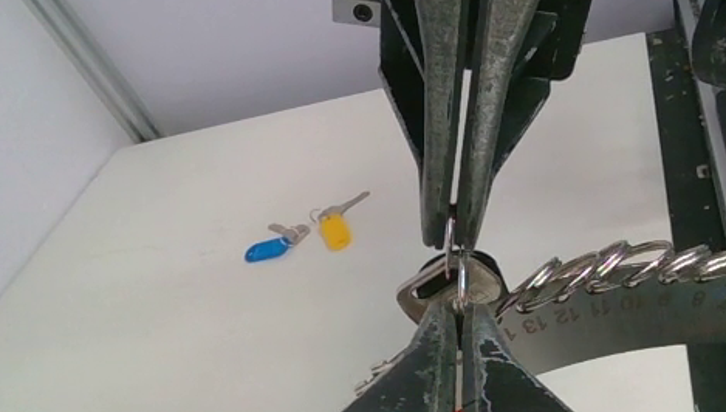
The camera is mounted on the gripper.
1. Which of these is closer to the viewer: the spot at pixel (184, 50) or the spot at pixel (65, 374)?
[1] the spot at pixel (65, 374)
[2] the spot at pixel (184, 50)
1
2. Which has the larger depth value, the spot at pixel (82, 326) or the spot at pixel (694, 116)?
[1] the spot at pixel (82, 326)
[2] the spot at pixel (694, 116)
1
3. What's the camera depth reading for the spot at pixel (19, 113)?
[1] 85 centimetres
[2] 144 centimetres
1
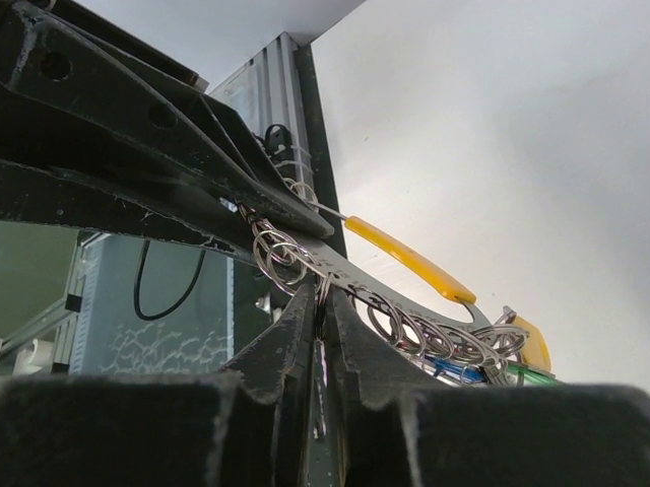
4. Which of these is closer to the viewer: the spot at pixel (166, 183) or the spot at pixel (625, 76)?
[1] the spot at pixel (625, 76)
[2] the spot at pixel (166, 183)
2
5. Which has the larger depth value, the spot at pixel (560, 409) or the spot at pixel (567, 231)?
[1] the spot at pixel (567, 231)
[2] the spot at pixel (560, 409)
1
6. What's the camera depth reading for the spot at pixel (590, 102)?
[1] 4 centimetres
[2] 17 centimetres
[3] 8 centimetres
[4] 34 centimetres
4
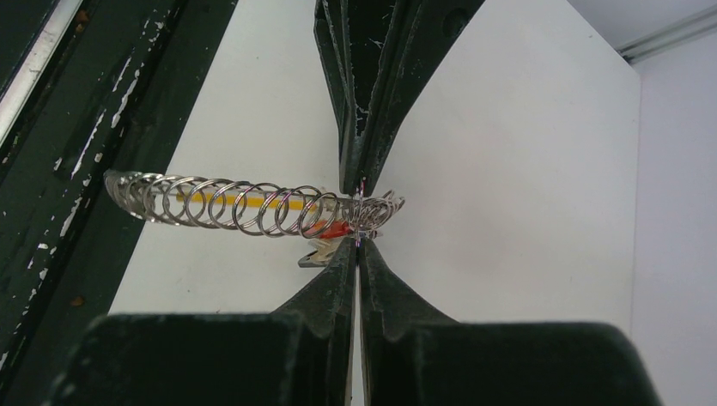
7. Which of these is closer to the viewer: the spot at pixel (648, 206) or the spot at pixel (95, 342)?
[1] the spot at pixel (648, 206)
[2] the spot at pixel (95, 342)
2
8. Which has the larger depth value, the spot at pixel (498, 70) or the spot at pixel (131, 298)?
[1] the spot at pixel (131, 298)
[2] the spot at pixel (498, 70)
2
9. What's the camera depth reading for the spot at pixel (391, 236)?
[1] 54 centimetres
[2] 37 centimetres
2
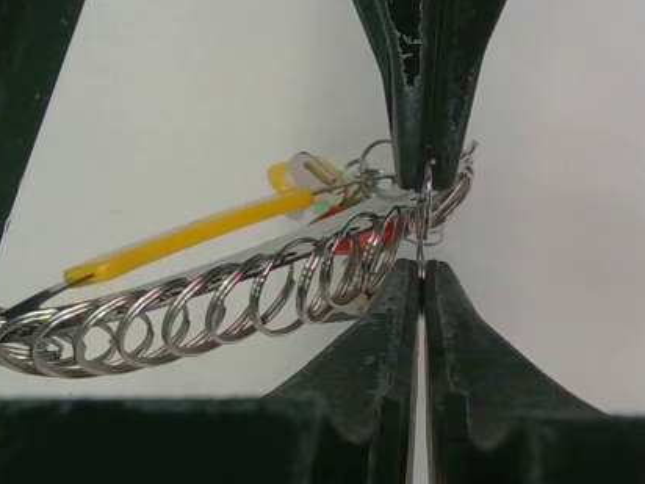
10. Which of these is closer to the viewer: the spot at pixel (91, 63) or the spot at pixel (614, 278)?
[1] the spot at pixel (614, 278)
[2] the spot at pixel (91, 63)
2
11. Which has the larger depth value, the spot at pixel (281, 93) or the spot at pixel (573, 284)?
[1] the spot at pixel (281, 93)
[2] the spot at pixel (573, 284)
2
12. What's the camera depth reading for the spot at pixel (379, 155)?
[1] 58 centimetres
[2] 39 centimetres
2
